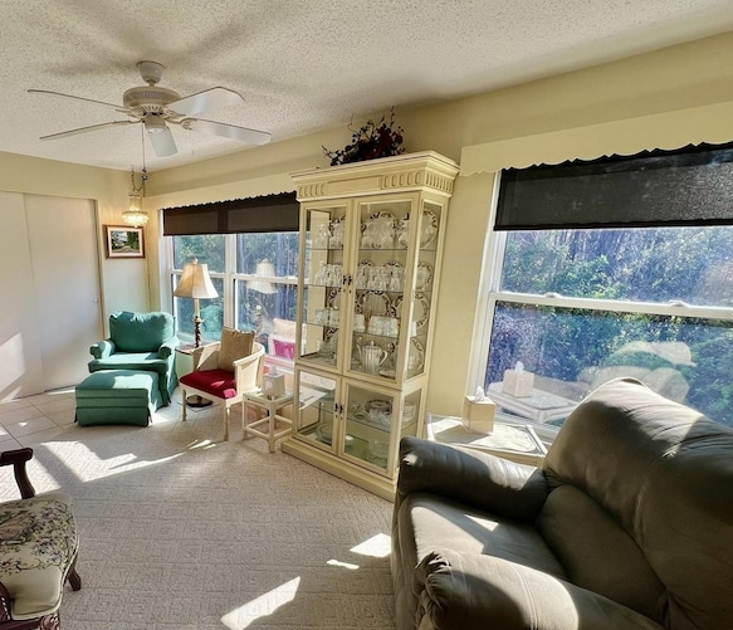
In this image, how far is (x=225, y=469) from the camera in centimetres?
252

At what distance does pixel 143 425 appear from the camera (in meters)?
3.08

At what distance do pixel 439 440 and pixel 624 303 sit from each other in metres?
1.23

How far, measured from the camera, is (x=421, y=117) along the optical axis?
88.2 inches

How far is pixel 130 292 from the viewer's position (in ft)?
14.3

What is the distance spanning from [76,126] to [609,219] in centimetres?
363

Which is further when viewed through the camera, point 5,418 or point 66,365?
point 66,365

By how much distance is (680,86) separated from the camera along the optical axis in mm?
1489

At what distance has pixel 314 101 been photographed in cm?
217

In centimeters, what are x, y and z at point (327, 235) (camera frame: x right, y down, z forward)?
(-27, -57, 255)

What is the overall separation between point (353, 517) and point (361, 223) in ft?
5.90

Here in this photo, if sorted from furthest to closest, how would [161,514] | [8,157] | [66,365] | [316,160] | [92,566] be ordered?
[66,365] > [8,157] > [316,160] > [161,514] > [92,566]

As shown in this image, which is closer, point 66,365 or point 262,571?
point 262,571

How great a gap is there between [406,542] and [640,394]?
41.9 inches

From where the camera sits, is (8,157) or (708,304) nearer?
(708,304)

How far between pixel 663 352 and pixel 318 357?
207 cm

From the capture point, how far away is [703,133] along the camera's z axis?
4.63 feet

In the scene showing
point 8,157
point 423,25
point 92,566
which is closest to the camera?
point 423,25

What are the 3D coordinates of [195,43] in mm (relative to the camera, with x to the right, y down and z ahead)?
(-758, -1209, 1597)

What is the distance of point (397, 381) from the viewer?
220 centimetres

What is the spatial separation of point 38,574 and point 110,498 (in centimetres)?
110

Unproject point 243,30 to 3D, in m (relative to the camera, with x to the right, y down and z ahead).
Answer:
(-0.52, -1.20, 1.50)

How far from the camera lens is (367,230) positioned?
7.59 feet
